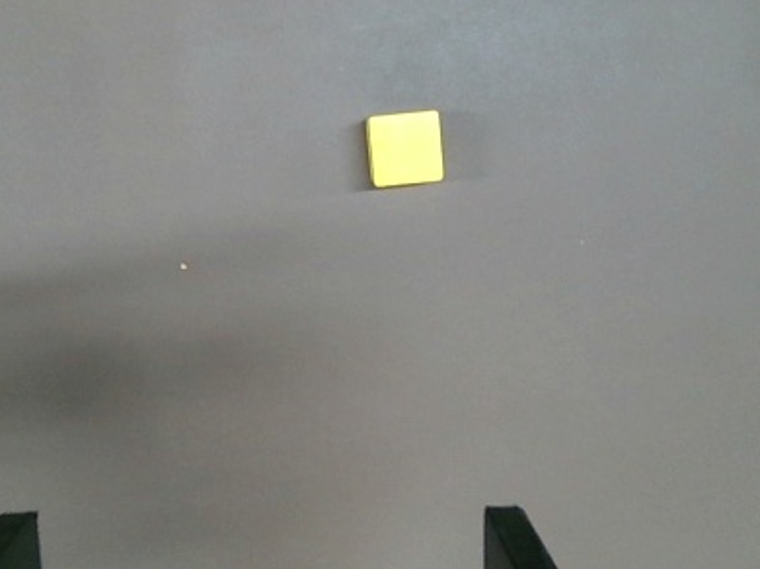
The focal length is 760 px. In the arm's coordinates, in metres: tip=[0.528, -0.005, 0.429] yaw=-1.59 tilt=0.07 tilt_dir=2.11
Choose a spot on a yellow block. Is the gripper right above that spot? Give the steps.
Yellow block: at (406, 139)
Where the gripper would land: (324, 242)
Gap right in the picture: about 0.059 m
Gap up in the picture: about 0.079 m
Picture right, in the arm's axes = (cos(yaw), sin(yaw)) = (cos(-1.59), sin(-1.59)) = (-0.019, -1.000)
Picture up, in the arm's axes = (-sin(yaw), cos(yaw)) = (1.000, -0.019)
Move = gap right * picture right + gap up * picture up = 0.059 * (-0.019, -1.000) + 0.079 * (1.000, -0.019) = (0.078, -0.061) m
New position = tip + move = (0.528, -0.005) + (0.078, -0.061) = (0.606, -0.066) m
Distance to move = sqrt(0.078^2 + (-0.061)^2) = 0.099 m
Lined up (within 0.02 m)? 0.099 >= 0.02, so no
